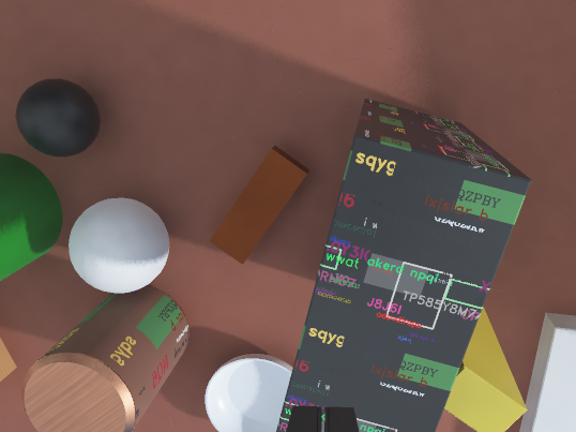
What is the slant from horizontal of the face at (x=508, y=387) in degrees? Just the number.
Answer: 90
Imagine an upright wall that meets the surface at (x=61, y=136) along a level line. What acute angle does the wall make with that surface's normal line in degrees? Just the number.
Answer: 37
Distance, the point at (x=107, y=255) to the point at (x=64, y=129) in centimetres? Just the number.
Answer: 9
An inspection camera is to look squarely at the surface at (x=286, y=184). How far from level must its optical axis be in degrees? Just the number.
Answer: 90
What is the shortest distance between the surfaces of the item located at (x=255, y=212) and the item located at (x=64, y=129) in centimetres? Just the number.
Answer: 10
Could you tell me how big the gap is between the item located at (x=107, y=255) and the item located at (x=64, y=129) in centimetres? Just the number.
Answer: 4
